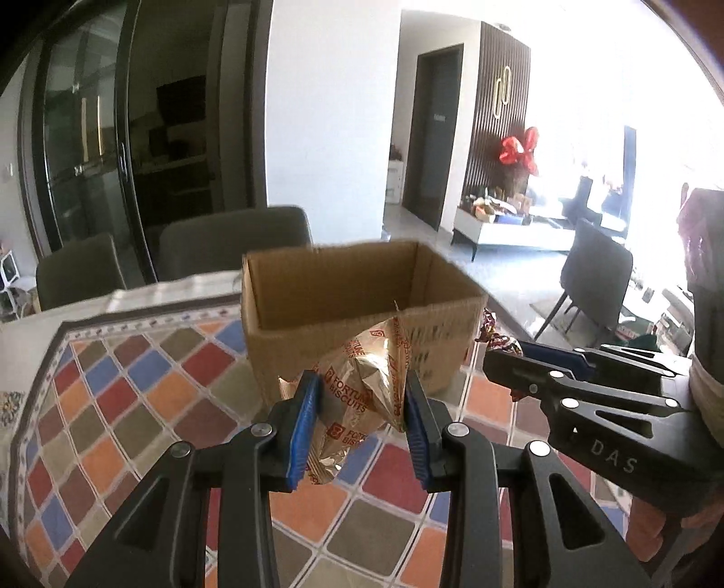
The depth gap between point (424, 515) and the farther open cardboard box located at (358, 290) is 0.161 m.
The depth gap between point (454, 337) and the farther point (512, 237) is 1.963 m.
The depth gap between point (497, 472) and the farther point (191, 192) is 2.415 m.
